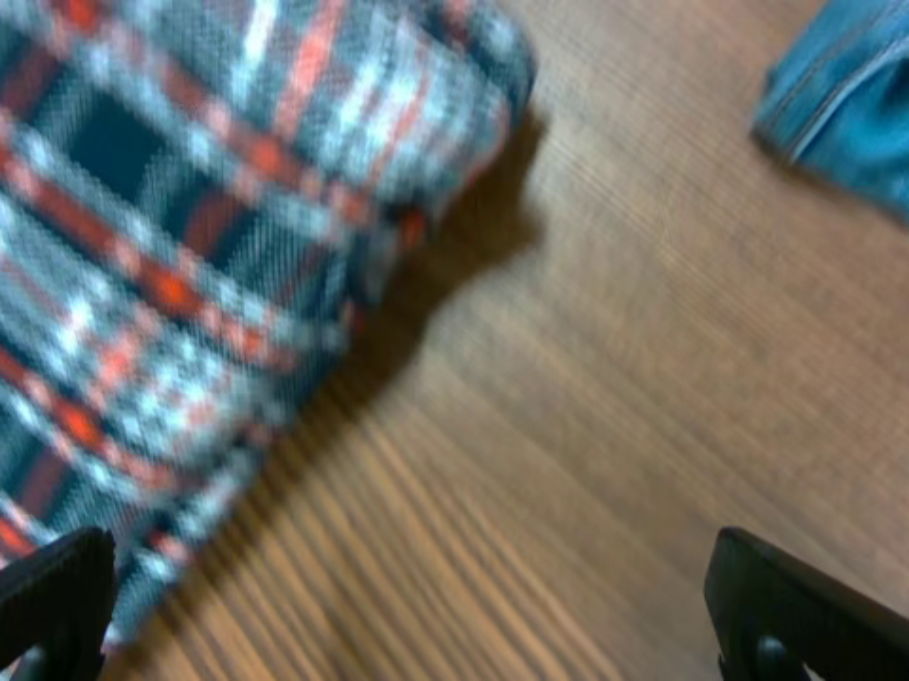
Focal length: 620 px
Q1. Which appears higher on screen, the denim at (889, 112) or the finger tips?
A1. The denim at (889, 112).

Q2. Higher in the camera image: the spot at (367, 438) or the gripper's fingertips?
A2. The spot at (367, 438).

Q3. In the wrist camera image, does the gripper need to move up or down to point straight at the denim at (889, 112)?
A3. Up.

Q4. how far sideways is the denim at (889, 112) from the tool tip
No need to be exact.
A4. 10 cm right.

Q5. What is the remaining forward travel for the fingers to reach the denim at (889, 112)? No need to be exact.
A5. About 7 cm.

